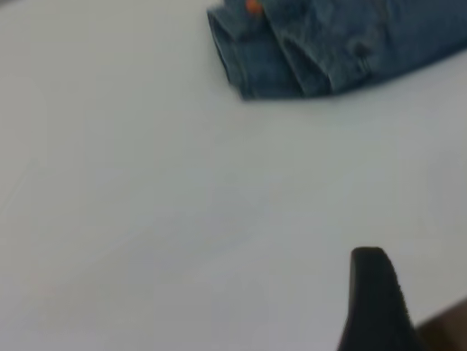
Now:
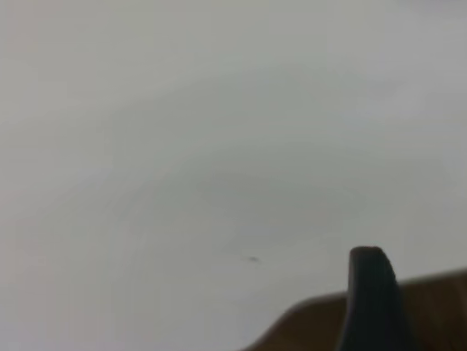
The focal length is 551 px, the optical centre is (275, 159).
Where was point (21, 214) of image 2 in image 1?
out of view
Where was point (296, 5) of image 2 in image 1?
[229, 147]
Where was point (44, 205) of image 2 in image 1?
out of view
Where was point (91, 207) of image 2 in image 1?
out of view
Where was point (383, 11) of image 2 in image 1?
[301, 137]
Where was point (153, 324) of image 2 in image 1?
out of view
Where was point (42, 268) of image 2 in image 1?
out of view
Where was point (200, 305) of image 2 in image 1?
out of view
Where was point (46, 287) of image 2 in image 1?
out of view
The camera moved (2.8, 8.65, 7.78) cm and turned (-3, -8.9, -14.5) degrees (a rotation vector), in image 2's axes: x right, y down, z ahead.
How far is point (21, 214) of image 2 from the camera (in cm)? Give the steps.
Same point in image 1: out of view, so can't triangulate
Depth by eye ≈ 39.5 cm
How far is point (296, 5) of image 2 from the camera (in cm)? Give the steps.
Same point in image 1: (229, 147)
Lens distortion: small
With the camera's turn undone = (229, 147) rotated by (3, 8.9, 14.5) degrees = (322, 118)
Parallax in y = 118 - 5 = 113 px
Pixels from centre = 118 - 159 = -41 px
Depth = (focal length · move down - pixels from centre · move ahead) / parallax = (551 · 8.65 - (-41) · 7.78) / 113 = (4766.15 - (-318.98)) / 113 = 5085.13 / 113 = 45.0 cm
